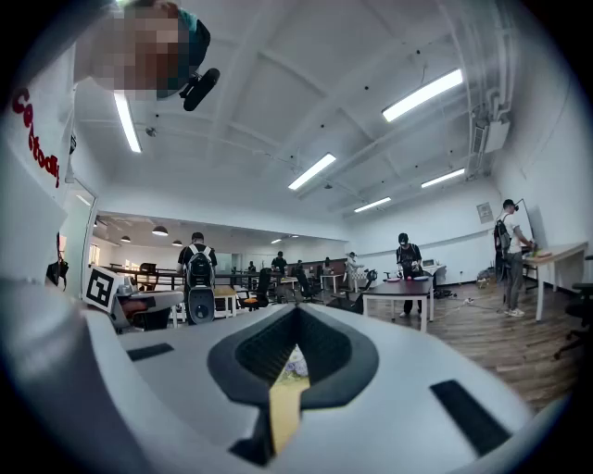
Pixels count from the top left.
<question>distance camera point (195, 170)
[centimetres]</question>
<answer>296.2 centimetres</answer>
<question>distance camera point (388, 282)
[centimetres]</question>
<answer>202.0 centimetres</answer>
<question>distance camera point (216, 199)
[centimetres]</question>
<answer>314.2 centimetres</answer>
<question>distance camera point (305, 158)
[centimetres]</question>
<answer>310.1 centimetres</answer>
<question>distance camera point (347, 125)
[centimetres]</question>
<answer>218.5 centimetres</answer>
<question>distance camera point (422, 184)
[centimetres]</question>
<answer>267.3 centimetres</answer>
